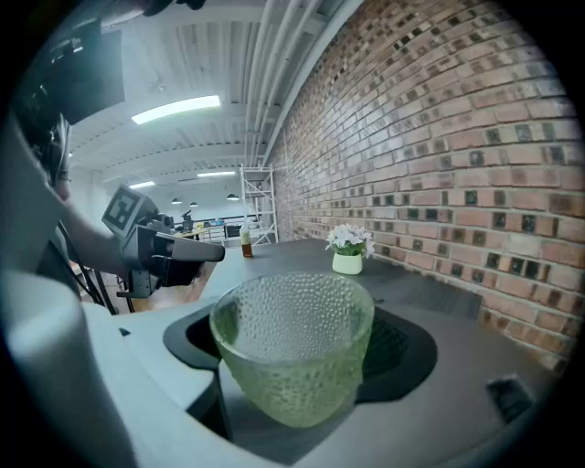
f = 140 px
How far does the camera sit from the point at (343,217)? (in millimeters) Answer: 860 mm.
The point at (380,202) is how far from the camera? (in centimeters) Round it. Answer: 58 cm.
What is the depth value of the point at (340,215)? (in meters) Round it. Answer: 0.88 m.
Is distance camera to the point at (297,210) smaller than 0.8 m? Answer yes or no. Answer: No.
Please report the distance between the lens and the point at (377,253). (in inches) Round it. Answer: 25 in.
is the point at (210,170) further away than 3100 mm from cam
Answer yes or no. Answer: Yes.
